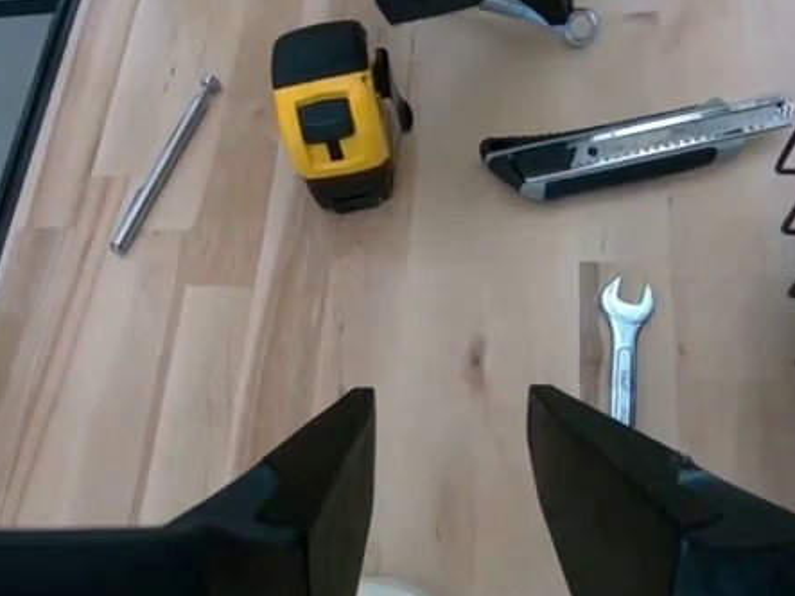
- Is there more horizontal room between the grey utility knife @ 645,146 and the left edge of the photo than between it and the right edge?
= yes
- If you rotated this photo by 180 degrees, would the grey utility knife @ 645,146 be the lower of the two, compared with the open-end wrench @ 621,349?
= yes
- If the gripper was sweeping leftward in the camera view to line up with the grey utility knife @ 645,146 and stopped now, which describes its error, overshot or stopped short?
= overshot
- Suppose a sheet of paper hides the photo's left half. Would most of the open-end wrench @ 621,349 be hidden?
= no
